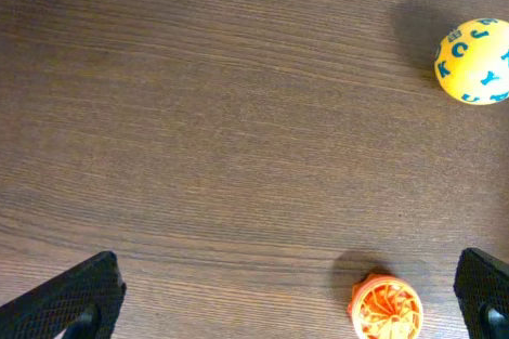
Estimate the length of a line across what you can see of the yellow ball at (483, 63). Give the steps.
Real size ≈ 6.2 cm
Opposite edges: (483, 18), (483, 104)
Size in pixels = 104 − 18 = 86 px
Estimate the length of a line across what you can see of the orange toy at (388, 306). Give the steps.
Real size ≈ 5.2 cm
Opposite edges: (349, 306), (421, 306)
Size in pixels = 421 − 349 = 72 px
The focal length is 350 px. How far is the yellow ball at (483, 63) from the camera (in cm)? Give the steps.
Distance = focal length × real size / size in pixels = 350 × 6.2 / 86 = 25.2 cm
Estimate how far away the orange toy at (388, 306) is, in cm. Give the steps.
Distance = focal length × real size / size in pixels = 350 × 5.2 / 72 = 25.3 cm
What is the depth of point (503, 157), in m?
0.299
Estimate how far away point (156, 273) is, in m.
0.271
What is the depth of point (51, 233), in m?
0.271
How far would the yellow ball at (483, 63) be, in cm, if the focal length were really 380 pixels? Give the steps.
Distance = focal length × real size / size in pixels = 380 × 6.2 / 86 = 27.4 cm
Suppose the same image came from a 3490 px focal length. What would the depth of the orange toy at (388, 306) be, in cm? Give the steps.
Distance = focal length × real size / size in pixels = 3490 × 5.2 / 72 = 252.1 cm
